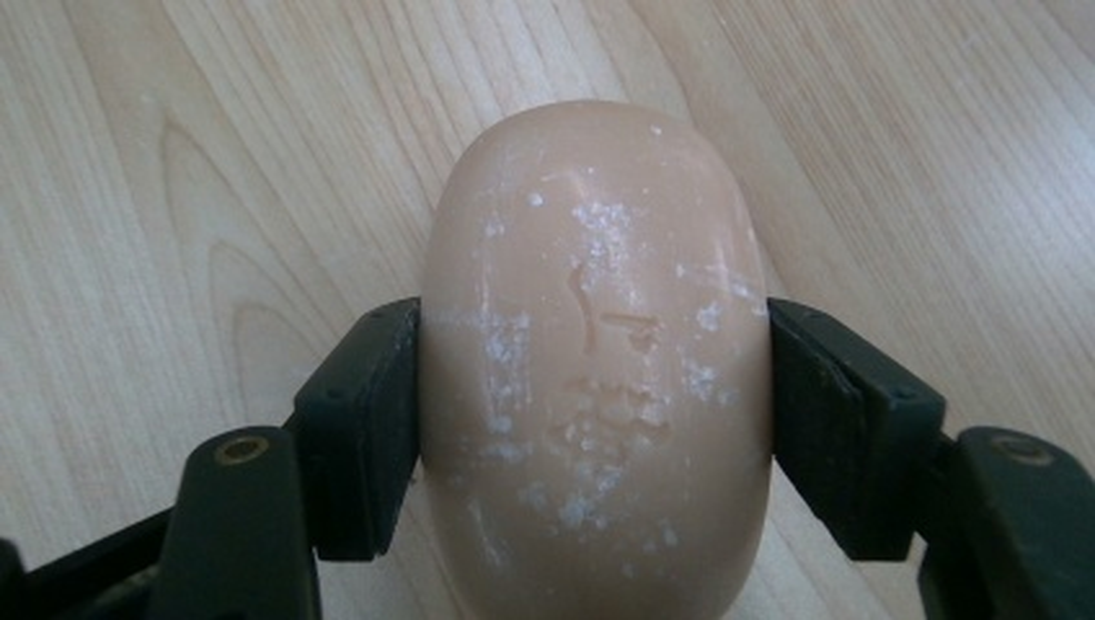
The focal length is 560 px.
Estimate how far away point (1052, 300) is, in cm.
13.4
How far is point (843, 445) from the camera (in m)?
0.072
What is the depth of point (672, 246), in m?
0.080
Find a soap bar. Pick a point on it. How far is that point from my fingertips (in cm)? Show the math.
Where the fingertips would meet: pixel (590, 342), depth ≈ 11.2 cm
Soap bar: pixel (595, 375), depth ≈ 7.4 cm
Ahead = object depth − fingertip depth = 7.4 − 11.2 = -3.8 cm
Right of the fingertips ≈ -0.2 cm
Down from the fingertips ≈ 0.2 cm
Straight-line distance = √(ahead² + right² + down²) = √((-3.8)² + (-0.2)² + 0.2²) = 3.8 cm
